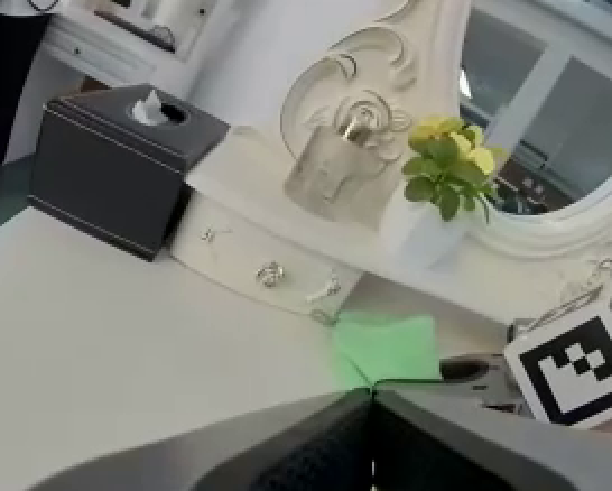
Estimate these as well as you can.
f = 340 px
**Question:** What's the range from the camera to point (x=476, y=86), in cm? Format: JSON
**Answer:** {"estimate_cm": 261.6}

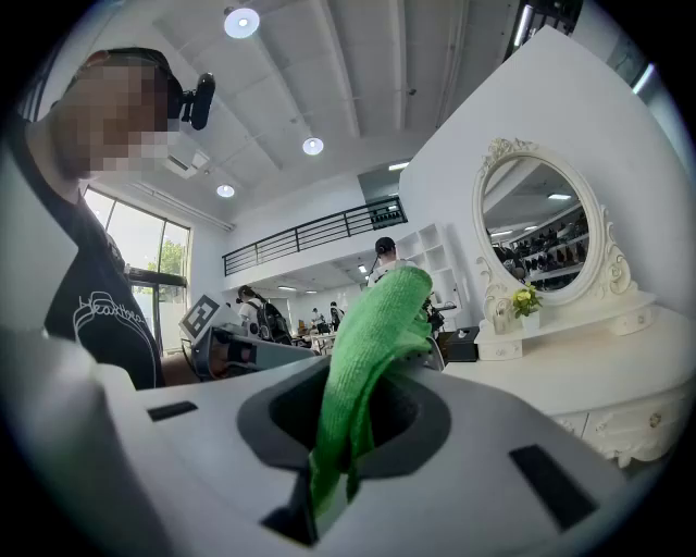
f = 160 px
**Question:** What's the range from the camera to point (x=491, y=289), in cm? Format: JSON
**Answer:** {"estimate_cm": 56.2}

